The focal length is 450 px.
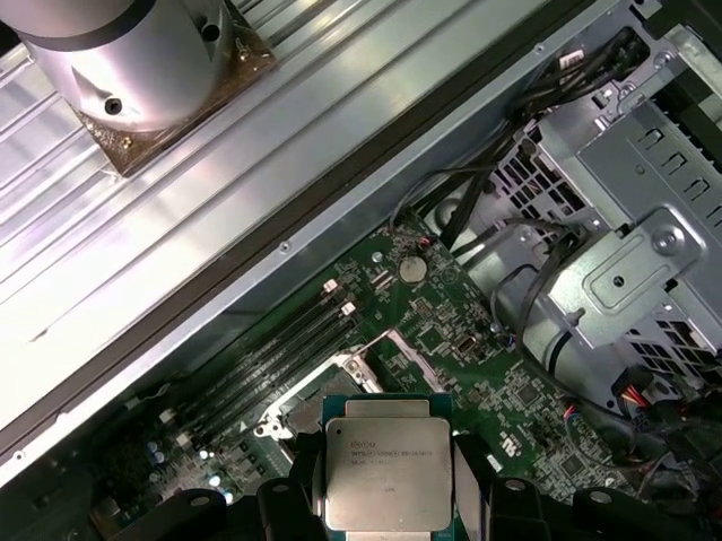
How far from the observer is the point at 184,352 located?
0.919ft

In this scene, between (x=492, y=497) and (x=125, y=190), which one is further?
(x=125, y=190)

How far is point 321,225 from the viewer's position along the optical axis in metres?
0.186

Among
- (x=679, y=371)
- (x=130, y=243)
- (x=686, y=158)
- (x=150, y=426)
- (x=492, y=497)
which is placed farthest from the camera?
(x=130, y=243)

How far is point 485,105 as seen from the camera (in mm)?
190

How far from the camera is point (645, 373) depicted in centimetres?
27.9

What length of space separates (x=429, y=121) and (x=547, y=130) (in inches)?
4.20

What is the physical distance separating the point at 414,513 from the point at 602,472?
237mm

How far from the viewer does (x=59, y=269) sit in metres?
0.362

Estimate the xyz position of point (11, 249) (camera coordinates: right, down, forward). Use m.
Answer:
(-0.286, -0.018, 0.363)

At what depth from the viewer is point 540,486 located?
1.028 ft

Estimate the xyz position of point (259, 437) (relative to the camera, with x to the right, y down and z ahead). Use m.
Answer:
(-0.074, 0.121, 0.322)

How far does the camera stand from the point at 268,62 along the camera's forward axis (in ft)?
1.198

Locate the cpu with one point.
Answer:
[388, 473]

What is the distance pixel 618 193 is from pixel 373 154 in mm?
155

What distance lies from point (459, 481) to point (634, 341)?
0.817 ft

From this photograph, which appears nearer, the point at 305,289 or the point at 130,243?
the point at 305,289

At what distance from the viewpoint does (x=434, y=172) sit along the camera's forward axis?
29.8cm
